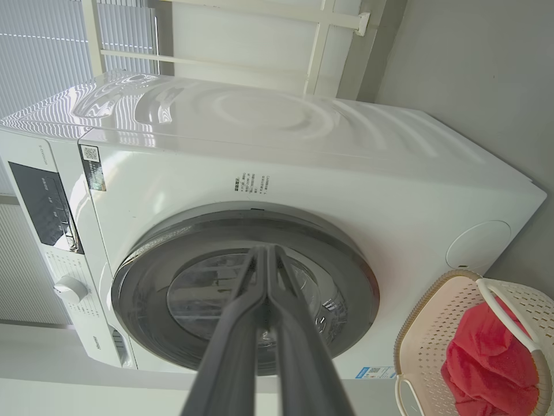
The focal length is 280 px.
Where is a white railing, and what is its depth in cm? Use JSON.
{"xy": [323, 16], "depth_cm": 104.6}
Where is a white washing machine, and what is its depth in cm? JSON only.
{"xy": [174, 171], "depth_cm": 38.5}
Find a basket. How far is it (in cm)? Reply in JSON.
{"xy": [451, 292], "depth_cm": 47.4}
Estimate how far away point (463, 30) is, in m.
0.65
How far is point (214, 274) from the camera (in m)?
0.53
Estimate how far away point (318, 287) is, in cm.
52.3
